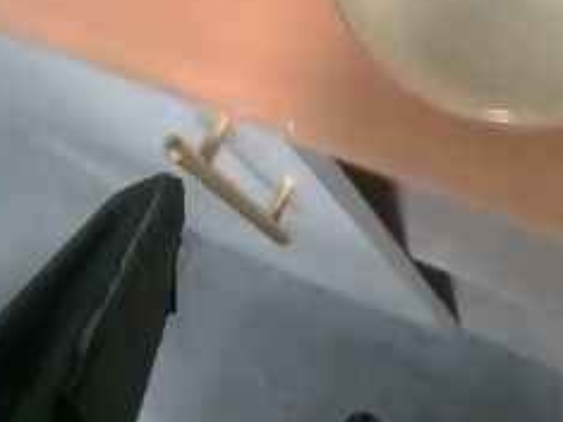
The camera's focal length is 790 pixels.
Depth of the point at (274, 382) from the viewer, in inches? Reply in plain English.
The range from the camera to the point at (274, 382) is 43.1 in.
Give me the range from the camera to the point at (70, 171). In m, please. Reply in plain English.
The point at (70, 171) appears at a camera distance of 0.924 m.
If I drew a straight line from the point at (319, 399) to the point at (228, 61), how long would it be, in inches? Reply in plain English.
The distance separating the point at (319, 399) and the point at (228, 61) is roughly 32.4 in.
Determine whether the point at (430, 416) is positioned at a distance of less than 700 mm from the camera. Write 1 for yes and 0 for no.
0
